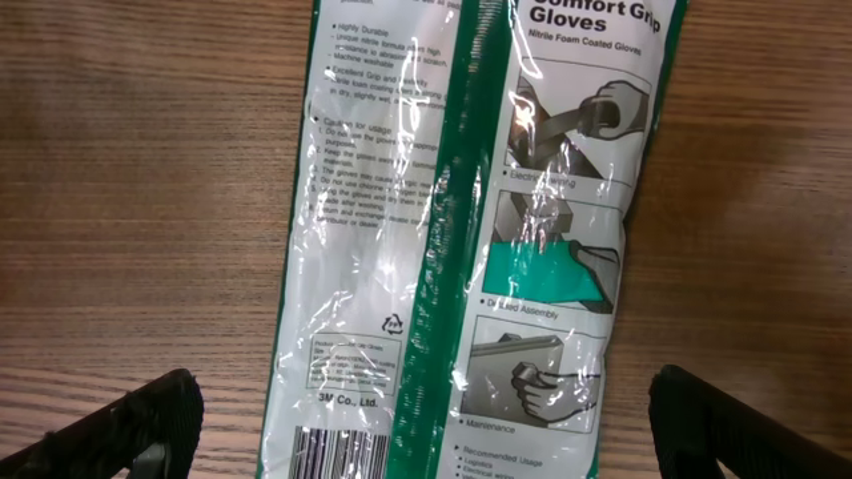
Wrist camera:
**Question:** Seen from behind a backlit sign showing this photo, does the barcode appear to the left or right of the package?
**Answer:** right

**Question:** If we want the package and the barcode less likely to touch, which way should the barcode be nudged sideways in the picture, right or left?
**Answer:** left

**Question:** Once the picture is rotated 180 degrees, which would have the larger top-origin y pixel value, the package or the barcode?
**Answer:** the package

